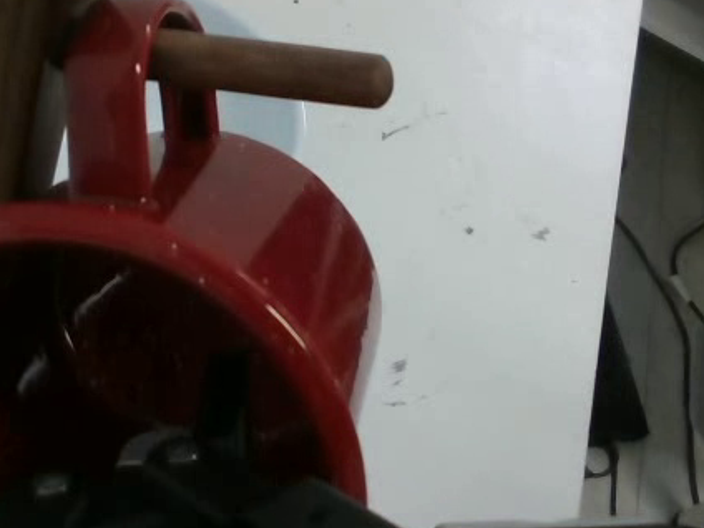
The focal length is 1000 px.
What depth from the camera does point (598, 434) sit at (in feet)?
3.873

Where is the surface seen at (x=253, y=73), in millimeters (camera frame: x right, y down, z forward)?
(-17, -32, 170)

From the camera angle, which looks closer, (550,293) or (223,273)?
(223,273)

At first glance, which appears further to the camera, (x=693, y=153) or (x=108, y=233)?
(x=693, y=153)

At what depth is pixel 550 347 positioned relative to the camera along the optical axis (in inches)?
21.23

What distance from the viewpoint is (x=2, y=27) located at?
6.60 inches

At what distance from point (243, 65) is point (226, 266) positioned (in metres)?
0.036

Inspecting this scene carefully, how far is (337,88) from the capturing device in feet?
0.541

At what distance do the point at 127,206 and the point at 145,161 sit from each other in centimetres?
1.1

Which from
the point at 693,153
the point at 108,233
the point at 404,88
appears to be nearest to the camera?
the point at 108,233

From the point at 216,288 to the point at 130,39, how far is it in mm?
47

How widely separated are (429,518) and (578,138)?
27.2 centimetres

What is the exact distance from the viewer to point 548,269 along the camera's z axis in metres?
0.565

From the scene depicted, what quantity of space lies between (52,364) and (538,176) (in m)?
0.412

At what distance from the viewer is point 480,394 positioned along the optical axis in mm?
508

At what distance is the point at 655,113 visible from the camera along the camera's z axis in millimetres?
1532

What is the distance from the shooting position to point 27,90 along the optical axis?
0.588ft

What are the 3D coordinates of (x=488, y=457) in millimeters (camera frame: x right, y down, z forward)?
(66, 94, 493)

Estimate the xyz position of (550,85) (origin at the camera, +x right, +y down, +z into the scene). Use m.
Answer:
(0.124, -0.112, 0.637)

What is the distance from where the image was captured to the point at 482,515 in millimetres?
477

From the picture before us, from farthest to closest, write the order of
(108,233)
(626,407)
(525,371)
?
1. (626,407)
2. (525,371)
3. (108,233)

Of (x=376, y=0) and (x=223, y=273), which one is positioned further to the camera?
(x=376, y=0)

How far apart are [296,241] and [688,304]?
4.156ft
